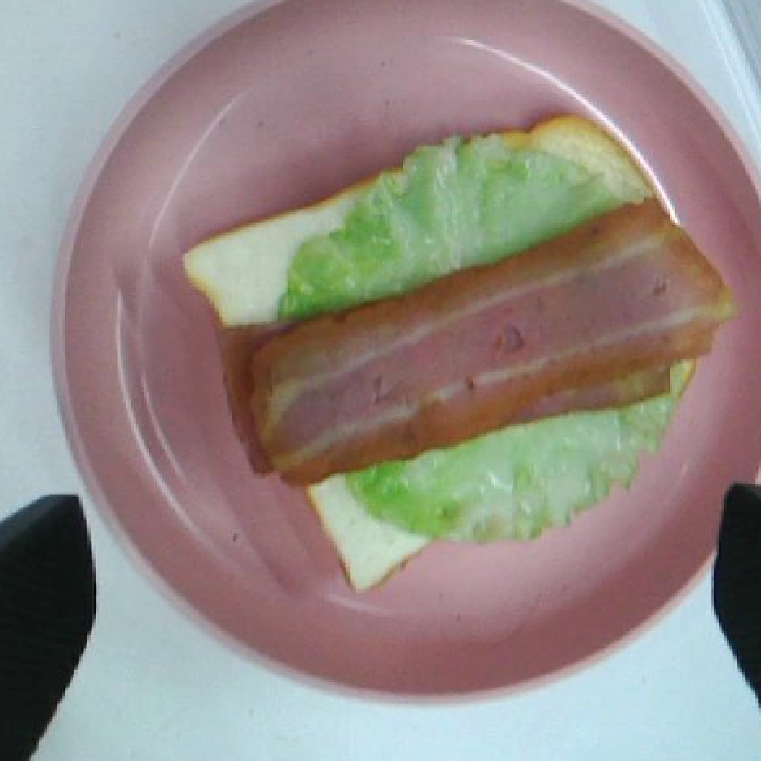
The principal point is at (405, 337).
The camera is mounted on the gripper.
Determine where the bacon strip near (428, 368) lies with respect to the gripper's fingertips, reporting x, y, z in cm with camera axes x right, y forward, z up.
(0.6, 9.8, 2.3)

vector from the fingertips to the sandwich, camera axes (x right, y forward, z up), in cm?
(1.6, 10.0, 3.1)

Taking the point where the gripper's fingers meet when closed as the origin, give the x, y, z location of the bread slice in cm along the camera axes, x right, y forward, z up.
(-4.5, 9.4, 5.0)

